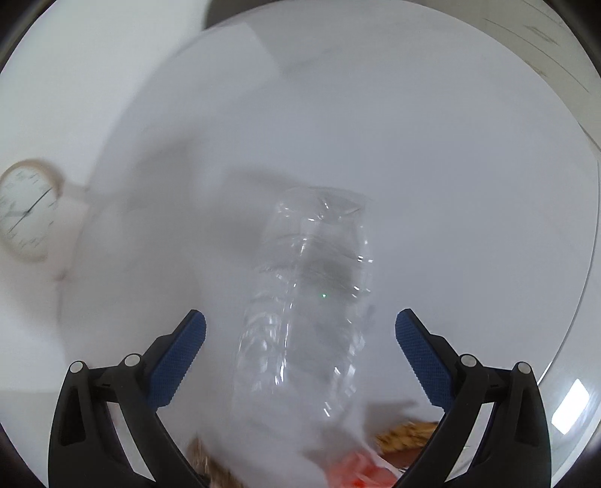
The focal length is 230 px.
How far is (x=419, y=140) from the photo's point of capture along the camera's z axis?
0.438ft

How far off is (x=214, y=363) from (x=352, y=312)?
0.118 metres

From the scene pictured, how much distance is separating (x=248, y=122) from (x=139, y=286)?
0.209 meters

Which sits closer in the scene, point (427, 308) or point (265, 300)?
point (427, 308)

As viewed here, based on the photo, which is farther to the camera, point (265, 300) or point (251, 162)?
point (251, 162)

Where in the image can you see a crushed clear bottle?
(312, 300)

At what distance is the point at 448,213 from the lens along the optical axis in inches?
4.77

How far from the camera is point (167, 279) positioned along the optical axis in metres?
0.194

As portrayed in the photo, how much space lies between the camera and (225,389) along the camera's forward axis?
15.4cm

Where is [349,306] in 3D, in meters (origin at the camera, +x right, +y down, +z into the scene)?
(0.030, 0.036, 0.134)

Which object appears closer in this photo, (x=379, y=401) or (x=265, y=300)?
(x=379, y=401)

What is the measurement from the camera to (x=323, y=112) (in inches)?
6.45

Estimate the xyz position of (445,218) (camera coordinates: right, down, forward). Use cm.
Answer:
(8.9, -1.8, 12.1)

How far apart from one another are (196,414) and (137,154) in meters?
0.354

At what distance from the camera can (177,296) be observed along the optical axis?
18.6 cm

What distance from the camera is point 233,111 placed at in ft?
0.665

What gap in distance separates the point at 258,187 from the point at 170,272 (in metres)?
0.116

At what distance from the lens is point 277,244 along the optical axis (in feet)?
0.518
